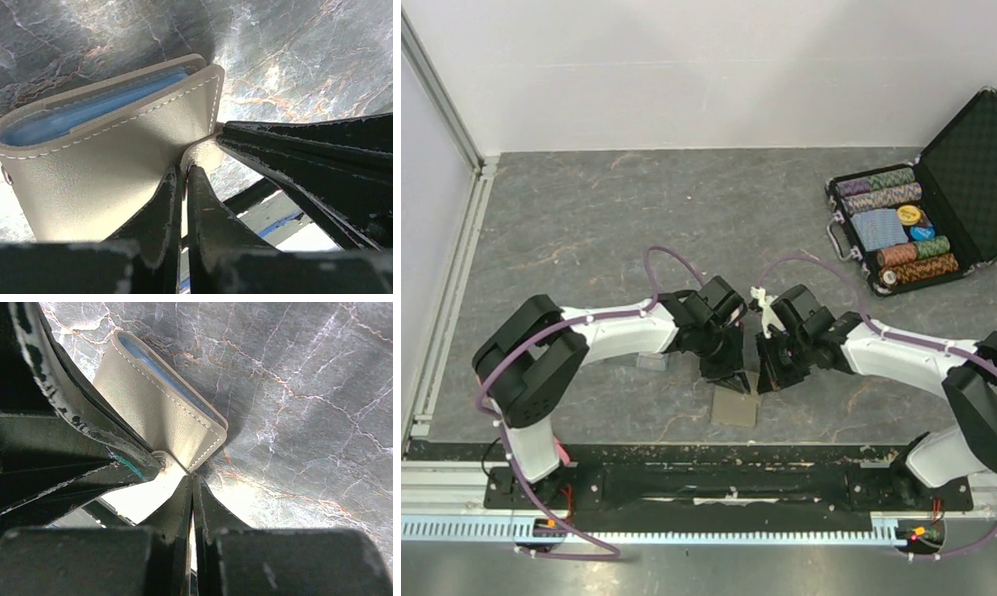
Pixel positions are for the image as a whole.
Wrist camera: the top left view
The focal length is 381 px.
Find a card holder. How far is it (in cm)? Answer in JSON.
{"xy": [102, 156], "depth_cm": 12.1}
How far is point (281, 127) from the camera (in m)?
0.131
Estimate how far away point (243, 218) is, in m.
0.275
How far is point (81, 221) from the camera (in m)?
0.135
